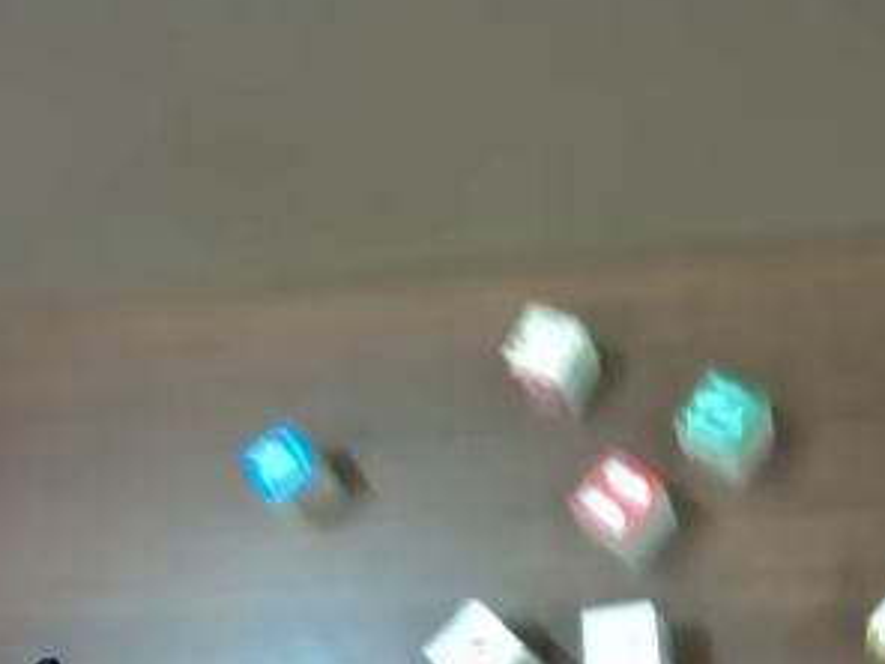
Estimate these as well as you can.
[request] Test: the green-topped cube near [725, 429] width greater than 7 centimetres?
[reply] No
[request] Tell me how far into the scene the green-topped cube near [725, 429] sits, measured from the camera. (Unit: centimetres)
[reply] Around 40.8 centimetres
